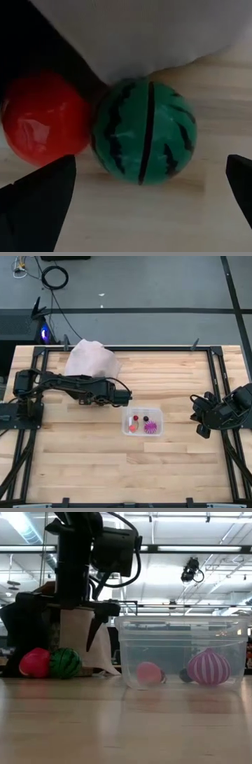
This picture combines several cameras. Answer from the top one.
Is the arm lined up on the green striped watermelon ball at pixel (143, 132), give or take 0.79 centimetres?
No

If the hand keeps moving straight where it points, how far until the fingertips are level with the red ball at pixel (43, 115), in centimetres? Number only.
1.3

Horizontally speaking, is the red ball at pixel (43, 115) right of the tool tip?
No

